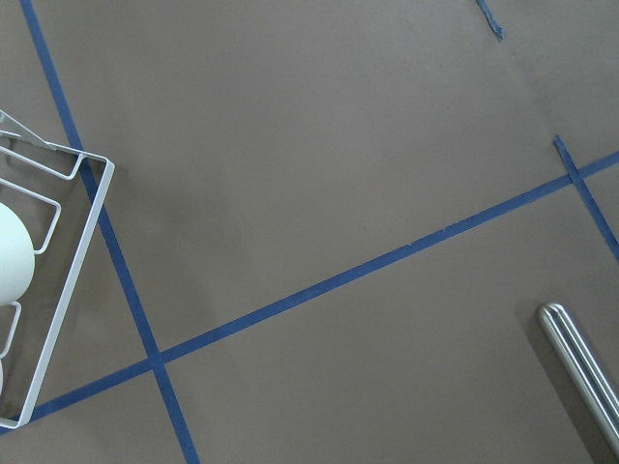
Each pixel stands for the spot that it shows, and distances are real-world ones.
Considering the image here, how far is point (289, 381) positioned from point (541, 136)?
1.032 ft

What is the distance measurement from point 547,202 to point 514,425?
0.19 m

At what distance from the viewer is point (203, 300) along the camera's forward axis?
380mm

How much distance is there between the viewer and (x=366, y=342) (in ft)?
1.24

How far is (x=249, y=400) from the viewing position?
14.44 inches

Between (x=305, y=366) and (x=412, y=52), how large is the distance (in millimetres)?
304

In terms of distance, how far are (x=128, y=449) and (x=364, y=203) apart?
281 millimetres

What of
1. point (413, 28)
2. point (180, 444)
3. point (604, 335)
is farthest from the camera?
point (413, 28)

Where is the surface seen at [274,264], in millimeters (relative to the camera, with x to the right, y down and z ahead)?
(-31, 26, 387)

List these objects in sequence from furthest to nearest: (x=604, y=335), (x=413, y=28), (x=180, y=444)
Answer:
(x=413, y=28) → (x=604, y=335) → (x=180, y=444)

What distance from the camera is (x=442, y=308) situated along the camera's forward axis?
38.4 cm

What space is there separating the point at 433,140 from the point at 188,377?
297 mm

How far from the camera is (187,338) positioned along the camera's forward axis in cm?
37.4

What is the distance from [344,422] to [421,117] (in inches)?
10.84

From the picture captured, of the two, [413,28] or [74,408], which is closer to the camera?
[74,408]

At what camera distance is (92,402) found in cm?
36.4

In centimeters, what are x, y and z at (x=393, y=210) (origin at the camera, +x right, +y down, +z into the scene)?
(7.3, -2.2, 39.8)

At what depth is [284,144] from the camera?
0.41 m

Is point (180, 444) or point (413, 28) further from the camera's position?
point (413, 28)

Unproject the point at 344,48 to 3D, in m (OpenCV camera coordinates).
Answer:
(0.033, -0.175, 0.424)

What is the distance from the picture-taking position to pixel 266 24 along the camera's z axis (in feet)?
1.40

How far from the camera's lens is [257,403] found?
0.37 metres

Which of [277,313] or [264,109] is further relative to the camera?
[264,109]
